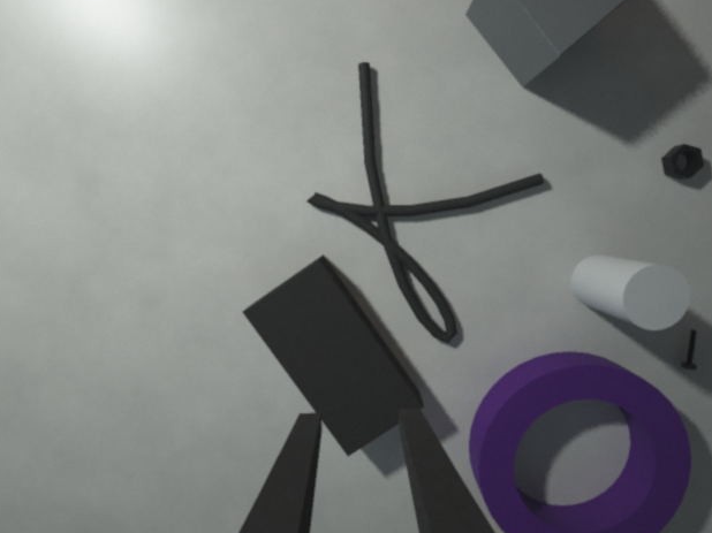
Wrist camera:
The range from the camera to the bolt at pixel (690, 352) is 25.6 centimetres.
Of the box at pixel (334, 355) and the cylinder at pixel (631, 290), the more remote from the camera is the box.
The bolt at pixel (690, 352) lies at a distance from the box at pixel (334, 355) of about 20.1 centimetres.
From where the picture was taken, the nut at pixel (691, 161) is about 24.5 centimetres away.
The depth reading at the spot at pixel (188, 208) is 25.7 centimetres.
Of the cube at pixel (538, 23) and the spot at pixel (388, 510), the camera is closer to the cube at pixel (538, 23).
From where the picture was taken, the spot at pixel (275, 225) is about 25.7 centimetres away.
